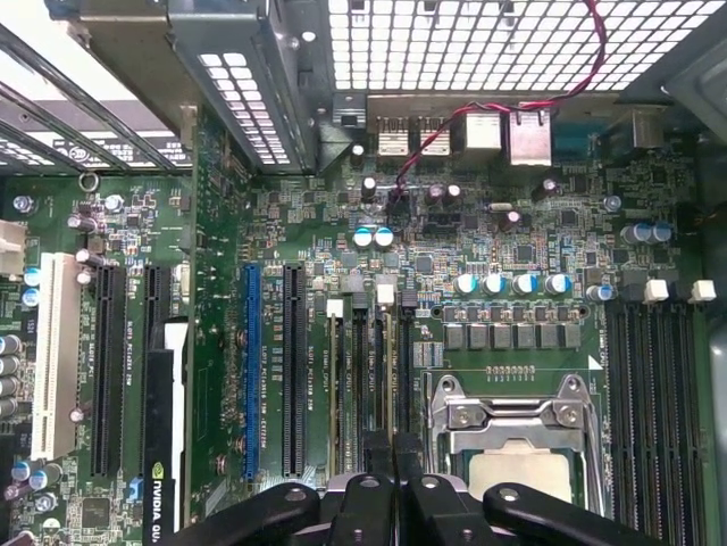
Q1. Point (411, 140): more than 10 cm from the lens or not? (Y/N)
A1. Y

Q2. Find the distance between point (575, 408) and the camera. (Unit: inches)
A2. Roughly 7.7 in.

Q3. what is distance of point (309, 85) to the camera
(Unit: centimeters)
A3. 16.5 cm, roughly.

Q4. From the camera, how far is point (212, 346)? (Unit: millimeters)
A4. Depth: 147 mm.

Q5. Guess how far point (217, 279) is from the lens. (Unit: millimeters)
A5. 151 mm, roughly.

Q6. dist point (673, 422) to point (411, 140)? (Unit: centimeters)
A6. Roughly 16.9 cm in a straight line.

